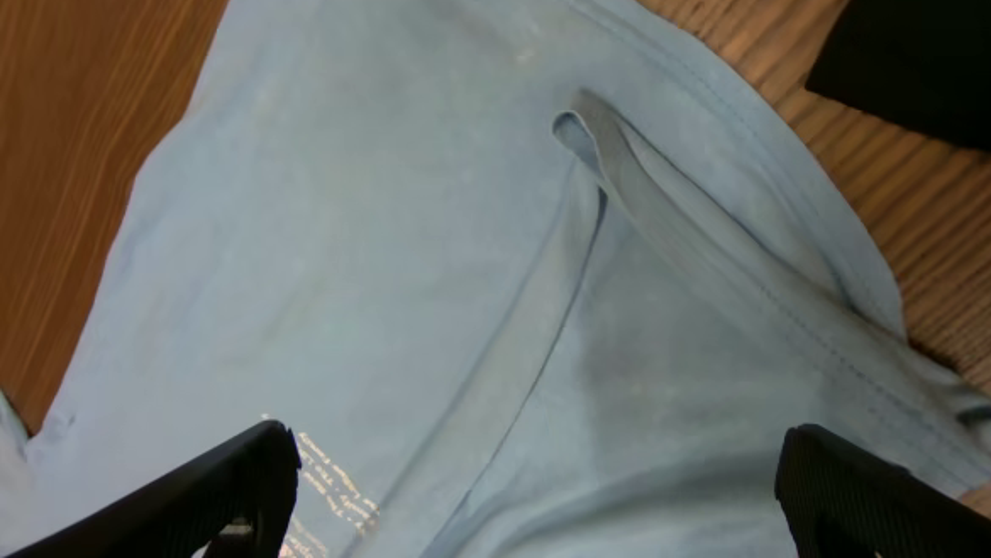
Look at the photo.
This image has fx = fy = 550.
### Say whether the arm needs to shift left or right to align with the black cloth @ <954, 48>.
right

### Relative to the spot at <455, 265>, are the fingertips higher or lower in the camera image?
lower

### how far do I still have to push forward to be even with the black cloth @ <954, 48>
0.094 m

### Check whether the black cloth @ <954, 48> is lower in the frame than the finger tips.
no

